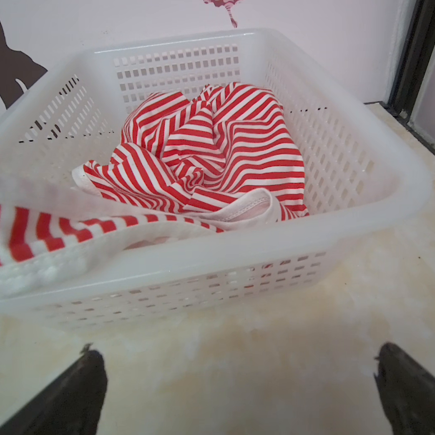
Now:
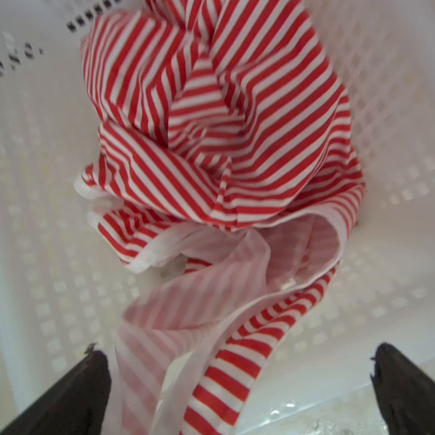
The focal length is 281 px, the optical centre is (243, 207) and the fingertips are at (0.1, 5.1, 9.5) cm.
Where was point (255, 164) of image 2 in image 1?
[220, 169]
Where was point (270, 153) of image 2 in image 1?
[234, 163]
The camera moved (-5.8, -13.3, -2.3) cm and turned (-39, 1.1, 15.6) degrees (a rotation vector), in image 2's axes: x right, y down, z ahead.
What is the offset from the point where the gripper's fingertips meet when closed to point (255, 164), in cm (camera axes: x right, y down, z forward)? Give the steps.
In image 1: (220, 169)
Lens distortion: small
With the camera's turn undone = (220, 169) rotated by (39, -1.1, -15.6) degrees = (156, -73)
Disparity in y = -73 − 164 = -237 px
Pixels from centre = -73 − 207 = -280 px
Depth = (focal length × move down − pixels from centre × move ahead) ÷ disparity = (281 × (-13.3) − (-280) × (-2.3)) ÷ (-237) = (-3737.3 − 644) ÷ (-237) = -4381.3 ÷ (-237) = 18.5 cm
Right of the camera ≈ 0.7 cm
Down from the camera ≈ -2.6 cm
From the fingertips = (right, down, depth) − fingertips = (0.7, -2.6, 18.5) − (0.1, 5.1, 9.5) = (0.6, -7.7, 9.0) cm
Between the fingers? no
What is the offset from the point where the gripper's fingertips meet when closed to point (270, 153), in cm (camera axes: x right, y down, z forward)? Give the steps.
In image 1: (234, 163)
Lens distortion: small
With the camera's turn undone = (234, 163) rotated by (39, -1.1, -15.6) degrees = (171, -92)
Disparity in y = -92 − 153 = -245 px
Pixels from centre = -92 − 207 = -299 px
Depth = (focal length × move down − pixels from centre × move ahead) ÷ disparity = (281 × (-13.3) − (-299) × (-2.3)) ÷ (-245) = (-3737.3 − 687.7) ÷ (-245) = -4425 ÷ (-245) = 18.1 cm
Right of the camera ≈ 1.7 cm
Down from the camera ≈ -3.2 cm
From the fingertips = (right, down, depth) − fingertips = (1.7, -3.2, 18.1) − (0.1, 5.1, 9.5) = (1.6, -8.3, 8.6) cm
Between the fingers? no
